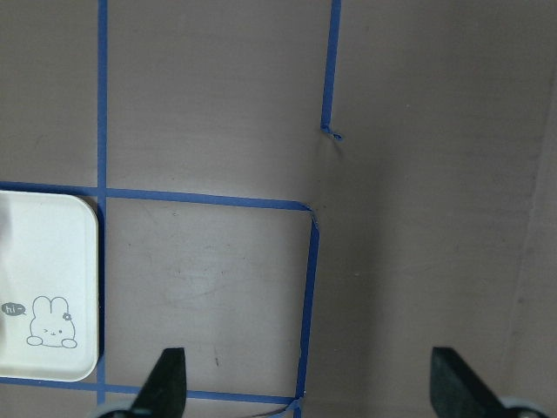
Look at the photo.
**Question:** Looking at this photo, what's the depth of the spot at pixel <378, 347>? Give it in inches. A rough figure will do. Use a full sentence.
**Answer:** The scene depth at the spot at pixel <378, 347> is 19 in.

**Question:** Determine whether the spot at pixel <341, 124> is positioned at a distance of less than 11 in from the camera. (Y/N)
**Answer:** N

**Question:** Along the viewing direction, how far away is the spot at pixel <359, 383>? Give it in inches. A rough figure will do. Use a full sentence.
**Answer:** The camera sees the spot at pixel <359, 383> at a depth of 19 in.

